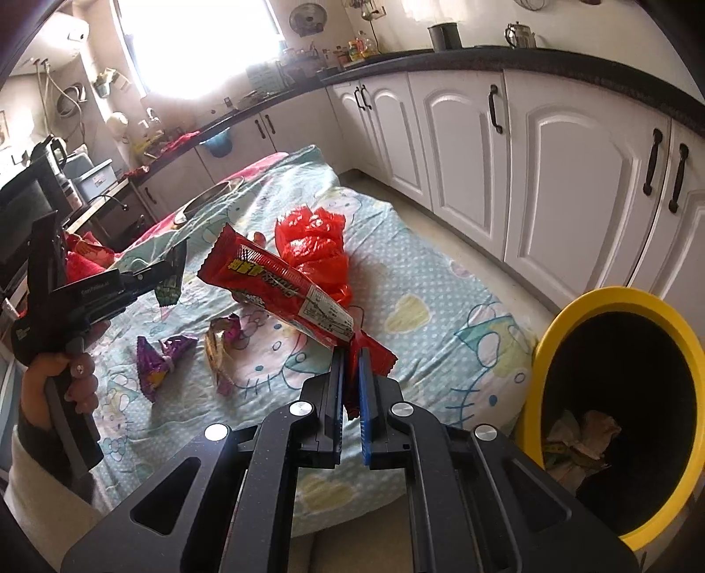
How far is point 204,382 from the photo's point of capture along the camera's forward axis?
0.205 meters

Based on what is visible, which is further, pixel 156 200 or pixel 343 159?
pixel 343 159

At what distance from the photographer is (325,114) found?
1.373 meters

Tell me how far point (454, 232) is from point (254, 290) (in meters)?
1.098

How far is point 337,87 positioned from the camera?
1.161m

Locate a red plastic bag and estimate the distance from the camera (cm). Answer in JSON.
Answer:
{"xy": [315, 238], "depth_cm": 22.7}

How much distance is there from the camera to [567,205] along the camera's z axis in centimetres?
43.9

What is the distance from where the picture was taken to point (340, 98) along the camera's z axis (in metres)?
1.218

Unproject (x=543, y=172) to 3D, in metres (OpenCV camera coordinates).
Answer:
(0.444, -0.269, 0.458)

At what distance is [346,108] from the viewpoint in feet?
4.009

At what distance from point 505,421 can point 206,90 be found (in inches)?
89.83

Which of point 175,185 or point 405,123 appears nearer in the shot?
point 405,123

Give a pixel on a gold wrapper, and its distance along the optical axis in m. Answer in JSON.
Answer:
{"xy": [222, 344], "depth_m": 0.201}

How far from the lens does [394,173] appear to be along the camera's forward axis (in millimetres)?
1217

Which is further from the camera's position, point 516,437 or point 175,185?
point 175,185

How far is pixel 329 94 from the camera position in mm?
1296

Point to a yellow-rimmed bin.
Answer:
(617, 303)

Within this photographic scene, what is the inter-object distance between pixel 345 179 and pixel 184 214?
1318mm

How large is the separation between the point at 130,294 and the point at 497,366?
0.318m

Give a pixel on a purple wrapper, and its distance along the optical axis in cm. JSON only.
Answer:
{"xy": [154, 359], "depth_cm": 20.8}

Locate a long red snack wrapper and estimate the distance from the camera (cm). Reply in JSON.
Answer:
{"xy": [273, 282], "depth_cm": 10.2}

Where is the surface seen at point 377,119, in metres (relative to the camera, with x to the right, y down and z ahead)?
(0.124, -0.766, 1.042)
